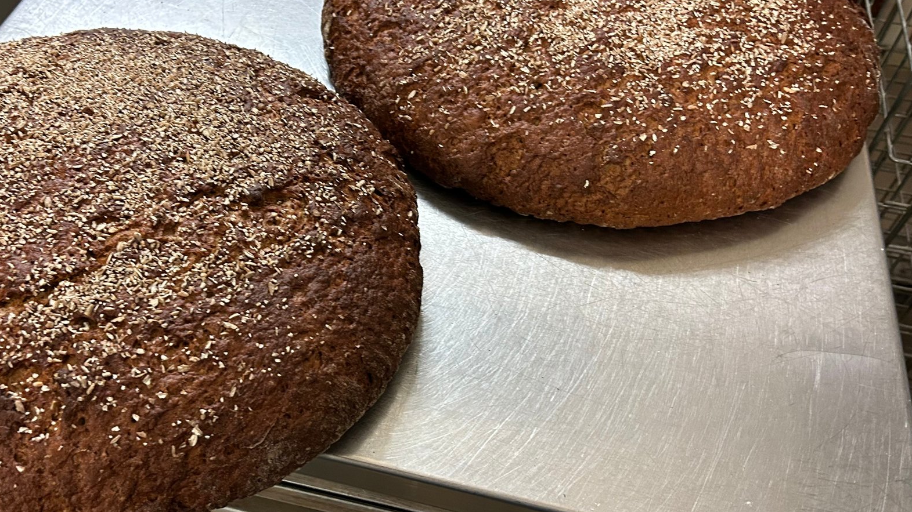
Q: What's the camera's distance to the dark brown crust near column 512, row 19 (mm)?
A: 733 mm
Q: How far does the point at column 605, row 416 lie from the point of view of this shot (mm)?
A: 674 mm
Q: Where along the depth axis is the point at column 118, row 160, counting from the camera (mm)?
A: 672 mm
